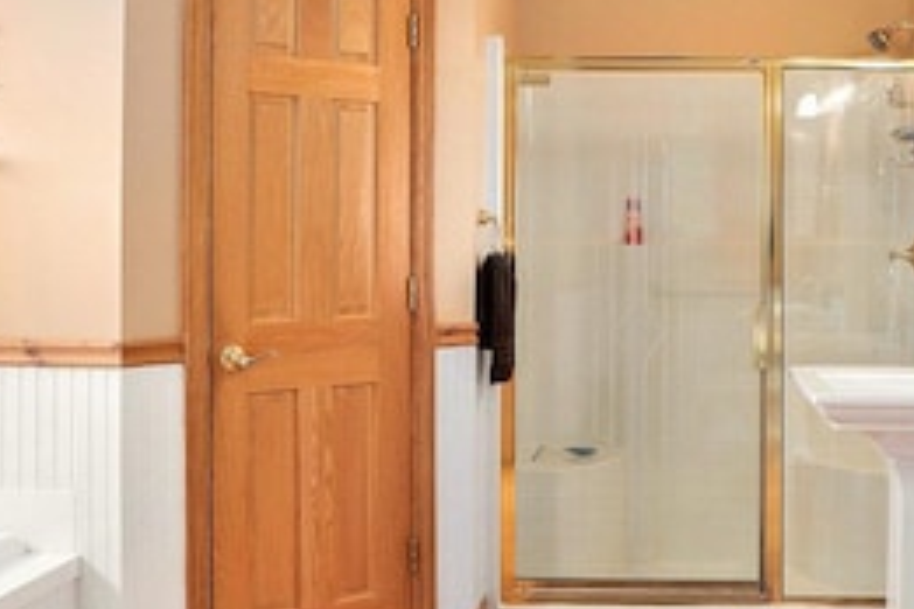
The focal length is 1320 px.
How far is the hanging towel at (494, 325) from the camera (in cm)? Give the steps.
Opposite edges: (496, 250), (496, 384)
Physical size ≈ 39.6 cm
Size in the image = 384 − 250 = 134 px
Distance = focal length × physical size ÷ size in the image = 1320 × 39.6 ÷ 134 = 390.1 cm
